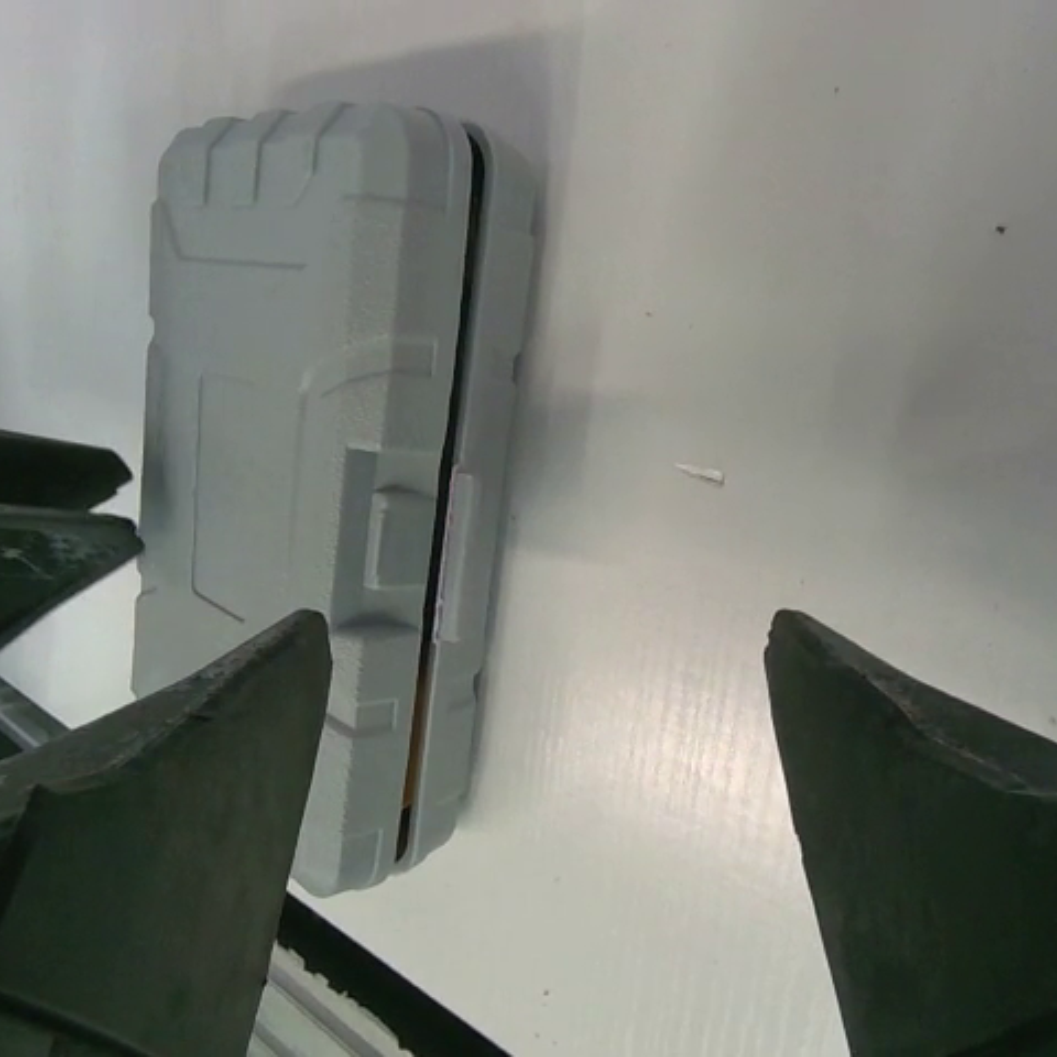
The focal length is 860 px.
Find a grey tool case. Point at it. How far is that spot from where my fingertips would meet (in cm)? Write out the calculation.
Where the fingertips would meet: pixel (546, 625), depth ~ 14.9 cm
Grey tool case: pixel (342, 252), depth ~ 19.7 cm
Forward = object depth - fingertip depth = 19.7 - 14.9 = 4.8 cm
Right of the fingertips ~ -4.7 cm
Down from the fingertips ~ -8.0 cm
Straight-line distance = sqrt(forward**2 + right**2 + down**2) = sqrt(4.8**2 + (-4.7)**2 + (-8.0)**2) = 10.4 cm
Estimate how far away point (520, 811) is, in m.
0.239
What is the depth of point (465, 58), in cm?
23.4
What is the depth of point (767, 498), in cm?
18.7
